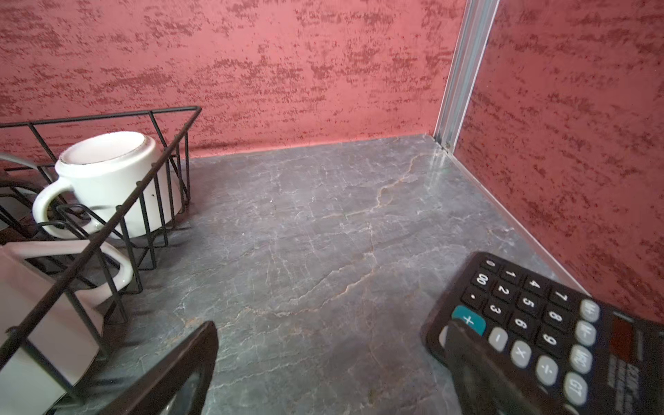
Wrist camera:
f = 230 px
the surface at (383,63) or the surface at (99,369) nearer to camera surface at (99,369)
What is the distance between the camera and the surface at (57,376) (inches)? 5.6
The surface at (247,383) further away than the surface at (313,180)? No
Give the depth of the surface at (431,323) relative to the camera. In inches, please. 7.9
